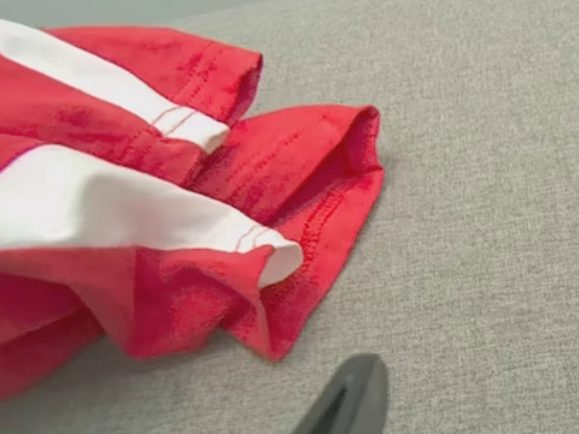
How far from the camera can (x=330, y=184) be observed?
267 mm

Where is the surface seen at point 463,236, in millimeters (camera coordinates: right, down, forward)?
(59, 6, 237)

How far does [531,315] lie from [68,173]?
135mm

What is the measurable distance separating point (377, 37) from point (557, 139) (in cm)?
13.8

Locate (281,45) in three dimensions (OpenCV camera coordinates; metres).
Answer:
(-0.002, -0.088, 0.396)

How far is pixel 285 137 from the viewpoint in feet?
0.87

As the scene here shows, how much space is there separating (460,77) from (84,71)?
148 mm

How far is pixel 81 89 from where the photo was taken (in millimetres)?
256

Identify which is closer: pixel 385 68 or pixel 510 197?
pixel 510 197

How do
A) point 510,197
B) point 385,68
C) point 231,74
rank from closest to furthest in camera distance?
point 510,197 < point 231,74 < point 385,68

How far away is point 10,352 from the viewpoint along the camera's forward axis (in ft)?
0.76

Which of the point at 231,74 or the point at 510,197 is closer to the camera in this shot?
the point at 510,197

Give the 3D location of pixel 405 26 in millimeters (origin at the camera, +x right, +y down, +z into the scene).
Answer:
(60, -98, 373)

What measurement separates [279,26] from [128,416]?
10.18 inches

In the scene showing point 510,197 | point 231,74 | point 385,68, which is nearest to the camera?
point 510,197

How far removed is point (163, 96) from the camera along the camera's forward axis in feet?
0.86

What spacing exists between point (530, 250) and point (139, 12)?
76.2cm

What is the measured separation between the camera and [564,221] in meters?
0.23

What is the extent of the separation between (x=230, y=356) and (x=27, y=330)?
56 mm

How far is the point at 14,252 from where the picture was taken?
199 millimetres

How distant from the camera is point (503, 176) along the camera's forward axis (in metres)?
0.25

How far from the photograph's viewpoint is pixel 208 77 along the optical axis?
276 mm
